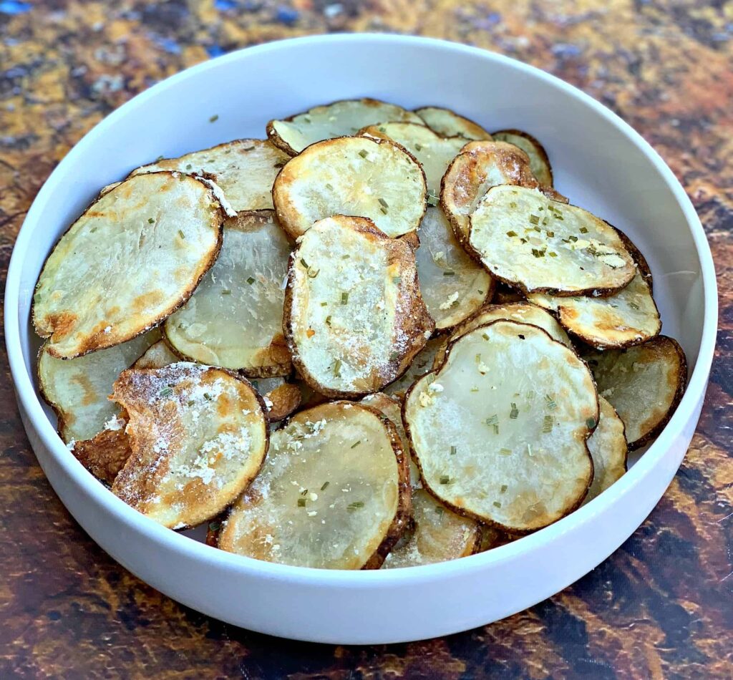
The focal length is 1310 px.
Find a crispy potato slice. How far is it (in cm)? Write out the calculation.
Pixel: (506, 426)
Edge pixels: (494, 322), (517, 532)
Size in pixels = √((517 − 494)² + (532 − 322)²) = 211 px
Actual size ≈ 5.5 cm
Distance from the camera = focal length × actual size ÷ size in pixels = 1310 × 5.5 ÷ 211 = 34.1 cm
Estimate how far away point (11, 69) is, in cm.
51.2
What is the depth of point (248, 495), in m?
0.344
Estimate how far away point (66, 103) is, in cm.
50.1
